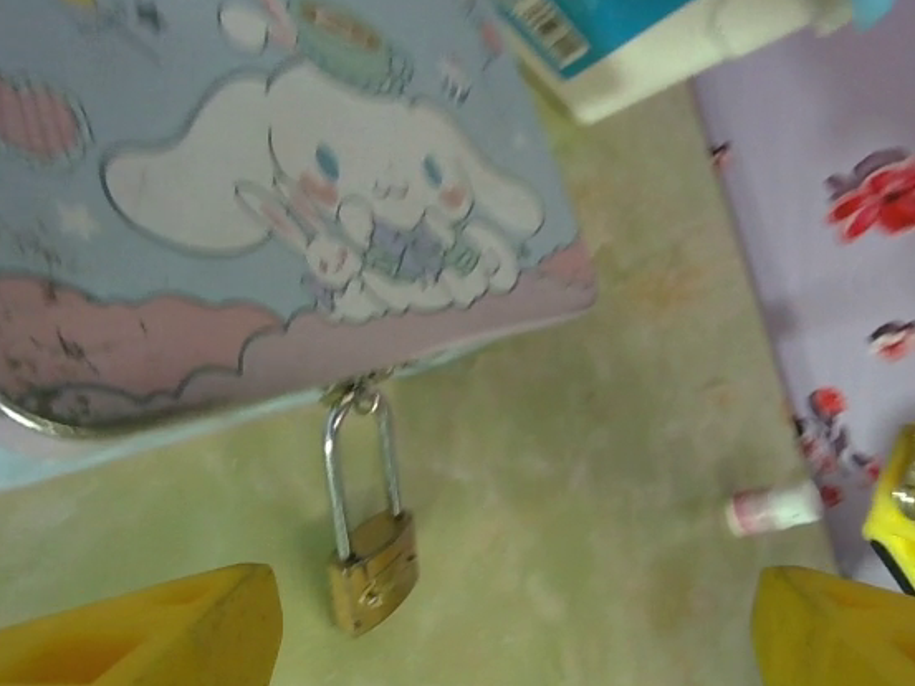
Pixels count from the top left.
Operator: To put the small bottle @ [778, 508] where the padlock is, should it go right or left in the photo?
Robot: left
Operator: What depth direction, closer to the camera or farther from it, takes the small bottle to the padlock?
Robot: closer
Operator: Would a finger opening of 1 centimetre be too small for the small bottle? Yes or no?
Robot: yes
